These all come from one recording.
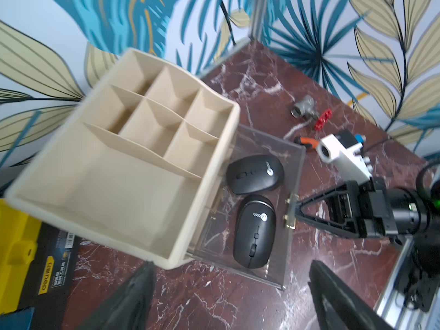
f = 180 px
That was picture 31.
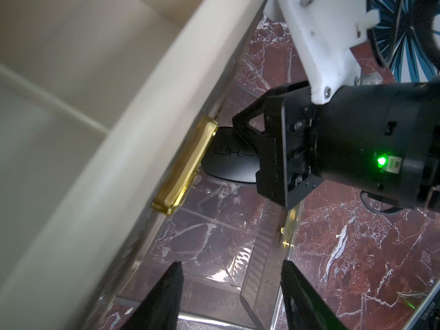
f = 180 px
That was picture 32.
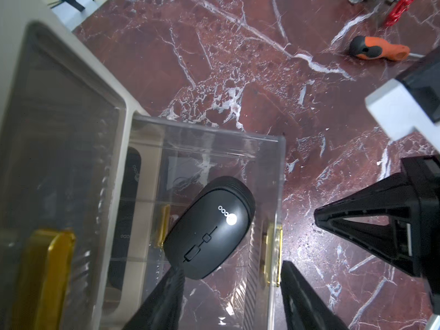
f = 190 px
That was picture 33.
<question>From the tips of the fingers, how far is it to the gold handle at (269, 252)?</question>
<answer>56 mm.</answer>
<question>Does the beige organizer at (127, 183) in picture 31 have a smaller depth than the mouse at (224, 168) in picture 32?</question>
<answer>No.</answer>
